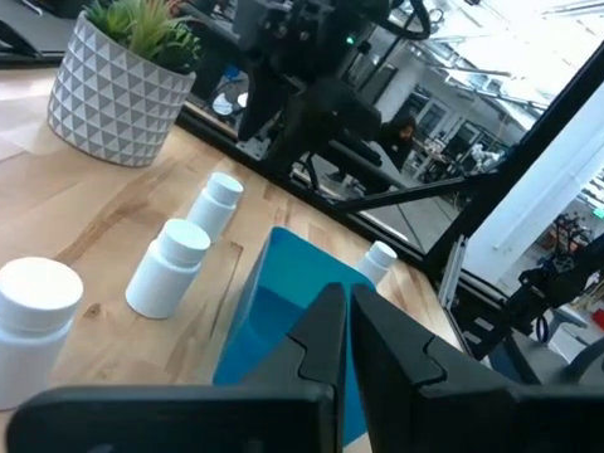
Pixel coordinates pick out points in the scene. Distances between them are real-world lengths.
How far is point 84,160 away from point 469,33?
453.8 cm

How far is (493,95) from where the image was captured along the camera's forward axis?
4.194 meters

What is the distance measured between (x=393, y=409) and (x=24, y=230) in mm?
351

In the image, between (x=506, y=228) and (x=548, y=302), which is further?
(x=506, y=228)

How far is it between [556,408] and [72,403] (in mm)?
42

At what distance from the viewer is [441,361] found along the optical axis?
6.4 cm

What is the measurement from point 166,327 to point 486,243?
3816mm

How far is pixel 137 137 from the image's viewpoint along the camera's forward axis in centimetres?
49.0

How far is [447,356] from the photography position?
0.215 feet

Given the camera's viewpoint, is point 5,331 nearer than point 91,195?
Yes

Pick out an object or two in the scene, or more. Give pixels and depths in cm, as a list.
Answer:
- basket (282, 313): 43.5 cm

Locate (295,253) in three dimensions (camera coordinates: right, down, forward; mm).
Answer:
(-7, 30, 446)

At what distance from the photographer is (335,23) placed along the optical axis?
0.372 metres

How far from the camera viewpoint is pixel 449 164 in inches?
174.82

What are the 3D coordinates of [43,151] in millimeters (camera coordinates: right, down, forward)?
(-273, -79, 434)

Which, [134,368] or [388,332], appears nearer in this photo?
[388,332]

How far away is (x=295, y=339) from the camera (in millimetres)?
72

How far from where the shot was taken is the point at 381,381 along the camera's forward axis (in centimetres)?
7.3
